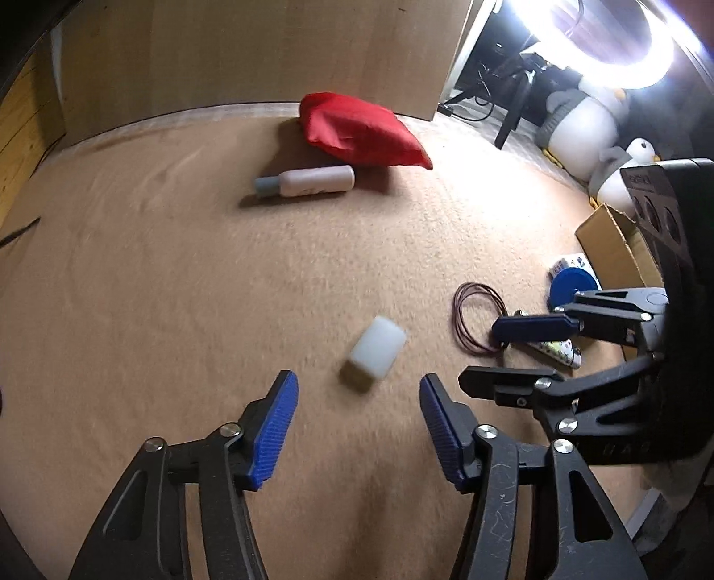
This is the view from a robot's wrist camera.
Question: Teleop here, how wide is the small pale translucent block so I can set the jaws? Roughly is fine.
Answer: 21mm

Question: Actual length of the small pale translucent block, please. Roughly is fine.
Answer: 31mm

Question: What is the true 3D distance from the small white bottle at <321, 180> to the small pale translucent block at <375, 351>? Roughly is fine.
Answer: 125mm

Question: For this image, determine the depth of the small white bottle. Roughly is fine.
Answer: 180mm

